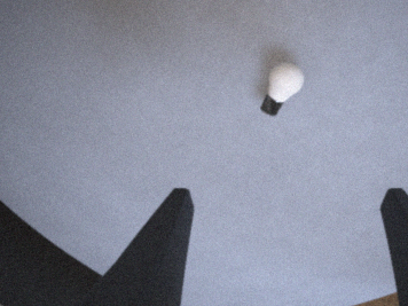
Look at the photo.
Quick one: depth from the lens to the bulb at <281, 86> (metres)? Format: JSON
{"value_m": 0.145}
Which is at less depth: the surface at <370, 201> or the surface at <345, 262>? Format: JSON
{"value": "surface at <370, 201>"}
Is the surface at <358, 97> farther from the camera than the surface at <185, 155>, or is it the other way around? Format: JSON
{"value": "surface at <185, 155>"}
